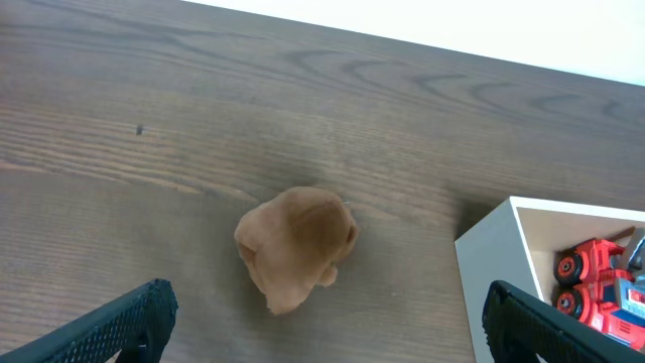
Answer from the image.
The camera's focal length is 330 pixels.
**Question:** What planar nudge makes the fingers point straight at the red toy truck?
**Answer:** 0.263 m to the right, 0.162 m down

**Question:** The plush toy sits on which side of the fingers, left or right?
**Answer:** Left

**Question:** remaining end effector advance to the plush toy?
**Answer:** Approximately 0.142 m

